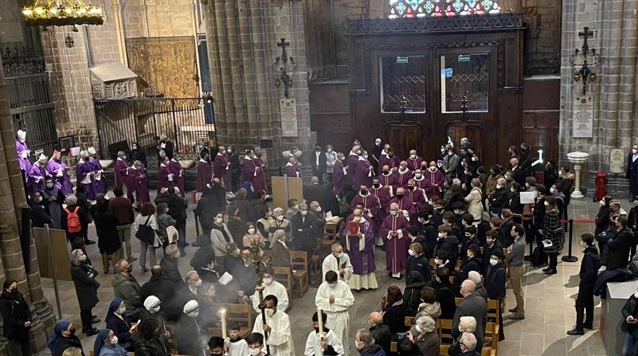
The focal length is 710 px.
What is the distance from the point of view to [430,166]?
54.8ft

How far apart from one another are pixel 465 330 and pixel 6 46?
21.0m

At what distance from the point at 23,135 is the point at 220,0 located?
6753mm

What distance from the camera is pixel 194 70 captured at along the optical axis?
95.3ft

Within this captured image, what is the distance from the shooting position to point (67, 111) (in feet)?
84.9

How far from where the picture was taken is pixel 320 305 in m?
9.99

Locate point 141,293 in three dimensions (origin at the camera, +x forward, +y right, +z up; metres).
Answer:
(10.29, -2.50, -1.64)

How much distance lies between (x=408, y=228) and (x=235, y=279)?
3.49 meters

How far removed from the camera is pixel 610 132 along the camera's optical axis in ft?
59.5

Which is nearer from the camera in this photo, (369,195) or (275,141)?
(369,195)

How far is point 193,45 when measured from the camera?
2891 centimetres

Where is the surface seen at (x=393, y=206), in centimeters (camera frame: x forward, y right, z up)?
(1370, 144, -56)

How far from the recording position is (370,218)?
1393 centimetres

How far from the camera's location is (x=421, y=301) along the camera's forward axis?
384 inches

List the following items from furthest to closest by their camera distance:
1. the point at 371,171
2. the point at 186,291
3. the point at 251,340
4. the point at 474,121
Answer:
the point at 474,121 → the point at 371,171 → the point at 186,291 → the point at 251,340

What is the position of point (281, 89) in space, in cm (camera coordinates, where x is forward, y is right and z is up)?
(2198, -114, 272)

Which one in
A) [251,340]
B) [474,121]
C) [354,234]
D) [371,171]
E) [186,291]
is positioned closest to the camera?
[251,340]

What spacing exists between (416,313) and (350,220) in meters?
4.22

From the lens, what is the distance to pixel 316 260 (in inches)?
550

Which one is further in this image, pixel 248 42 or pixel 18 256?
pixel 248 42

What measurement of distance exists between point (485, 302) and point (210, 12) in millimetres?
15014

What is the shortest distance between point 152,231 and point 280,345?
252 inches

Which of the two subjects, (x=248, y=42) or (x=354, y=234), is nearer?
(x=354, y=234)
